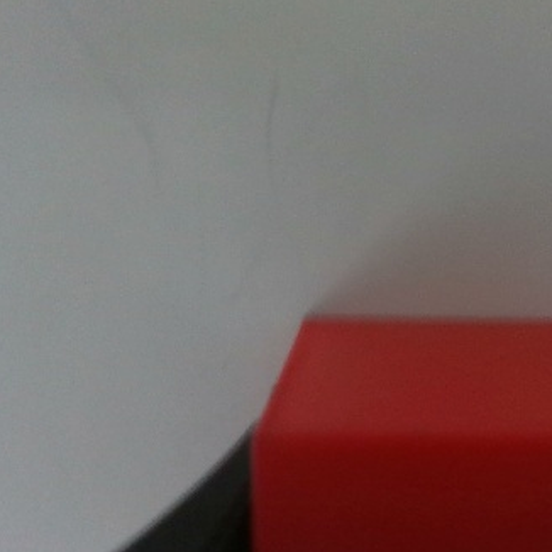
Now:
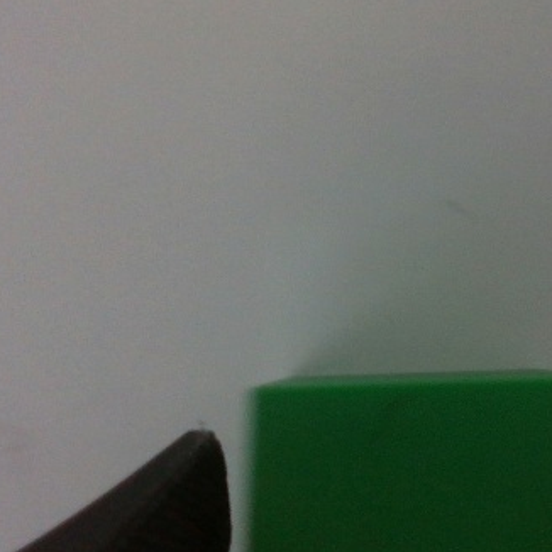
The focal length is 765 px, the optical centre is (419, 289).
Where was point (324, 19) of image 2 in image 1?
out of view
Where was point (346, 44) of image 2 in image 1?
out of view
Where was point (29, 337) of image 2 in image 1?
out of view
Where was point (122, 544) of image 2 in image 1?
on the gripper
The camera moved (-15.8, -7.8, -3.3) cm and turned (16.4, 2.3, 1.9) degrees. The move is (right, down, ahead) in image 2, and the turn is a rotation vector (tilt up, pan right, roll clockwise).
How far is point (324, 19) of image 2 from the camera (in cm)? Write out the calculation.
Same point in image 1: out of view, so can't triangulate
Depth by eye: about 15.1 cm
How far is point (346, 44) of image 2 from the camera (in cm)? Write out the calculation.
Same point in image 1: out of view, so can't triangulate
Depth by eye: about 15.1 cm
